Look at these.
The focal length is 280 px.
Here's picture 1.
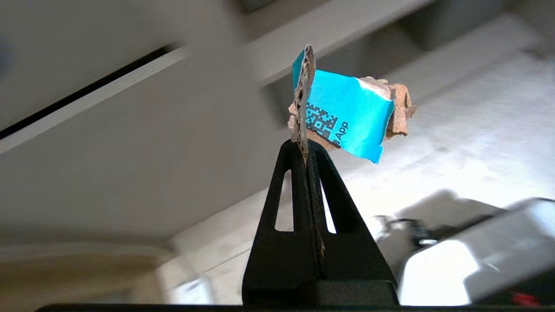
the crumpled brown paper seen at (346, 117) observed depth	11.2 centimeters
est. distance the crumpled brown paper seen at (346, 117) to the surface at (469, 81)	86.4 centimeters
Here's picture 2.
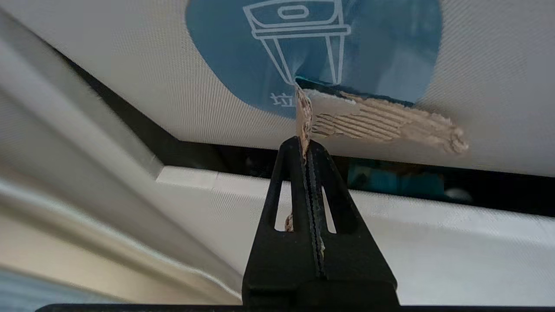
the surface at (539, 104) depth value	9.7 centimeters
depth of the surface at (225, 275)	46.8 centimeters
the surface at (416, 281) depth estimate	27.2 centimeters
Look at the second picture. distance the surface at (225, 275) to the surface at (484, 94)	45.6 centimeters
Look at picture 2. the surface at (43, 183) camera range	19.8 centimeters
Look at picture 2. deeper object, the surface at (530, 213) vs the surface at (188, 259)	The surface at (188, 259)
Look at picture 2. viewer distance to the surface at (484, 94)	10.0 centimeters
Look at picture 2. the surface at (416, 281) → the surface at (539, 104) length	22.7 centimeters
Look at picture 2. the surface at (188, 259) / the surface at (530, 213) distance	36.1 centimeters
